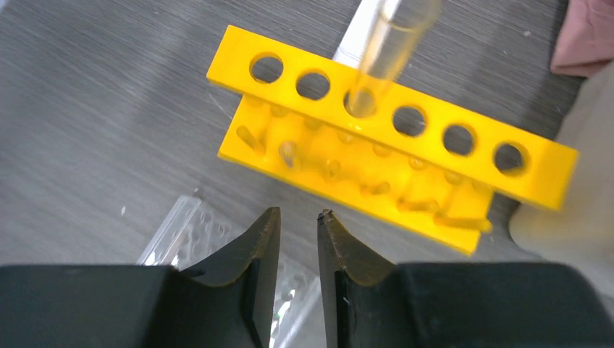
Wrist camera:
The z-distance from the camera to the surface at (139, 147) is 28.9 centimeters.
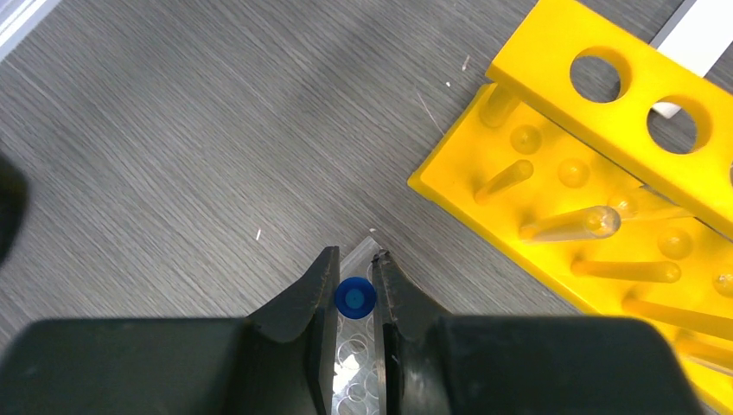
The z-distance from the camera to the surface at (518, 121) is 21.1 centimeters.
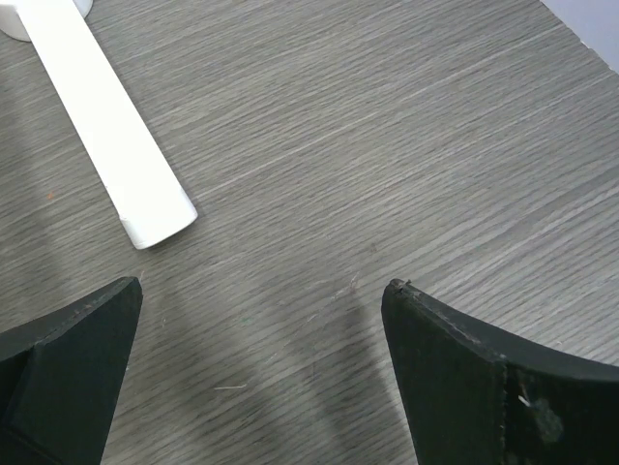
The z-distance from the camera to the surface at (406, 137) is 21.5 centimeters.
